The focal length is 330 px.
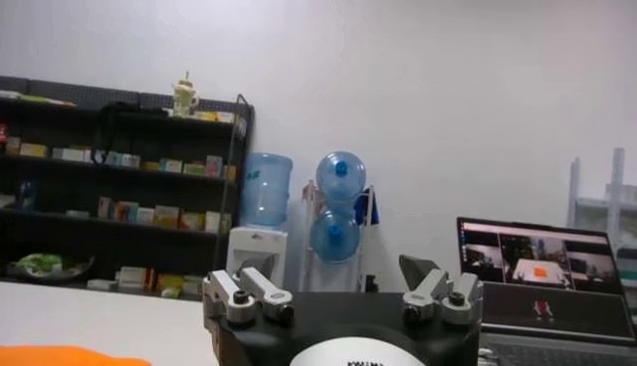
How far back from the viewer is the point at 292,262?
208.2 centimetres

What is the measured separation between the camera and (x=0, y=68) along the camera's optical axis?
2.150 m

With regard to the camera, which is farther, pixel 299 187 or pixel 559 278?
pixel 299 187

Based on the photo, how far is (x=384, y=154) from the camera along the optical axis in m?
2.151

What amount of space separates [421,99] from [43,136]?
8.105 ft

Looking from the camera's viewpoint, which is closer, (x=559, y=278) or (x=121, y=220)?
(x=559, y=278)

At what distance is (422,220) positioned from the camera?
6.979 ft

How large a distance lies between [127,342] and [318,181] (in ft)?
4.440

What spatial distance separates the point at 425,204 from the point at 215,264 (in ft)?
4.404

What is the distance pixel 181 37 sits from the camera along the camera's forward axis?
2183 millimetres

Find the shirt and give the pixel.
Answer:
(60, 357)

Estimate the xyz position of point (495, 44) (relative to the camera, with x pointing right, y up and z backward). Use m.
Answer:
(1.182, 0.973, -2.205)

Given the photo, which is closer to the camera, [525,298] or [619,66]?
[525,298]

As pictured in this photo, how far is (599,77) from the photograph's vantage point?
2202 mm

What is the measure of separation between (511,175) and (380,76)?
108.9 cm

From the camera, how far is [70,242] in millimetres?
2036

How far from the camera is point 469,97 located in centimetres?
218.2

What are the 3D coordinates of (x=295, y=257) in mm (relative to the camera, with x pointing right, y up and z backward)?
(-167, -443, -2086)
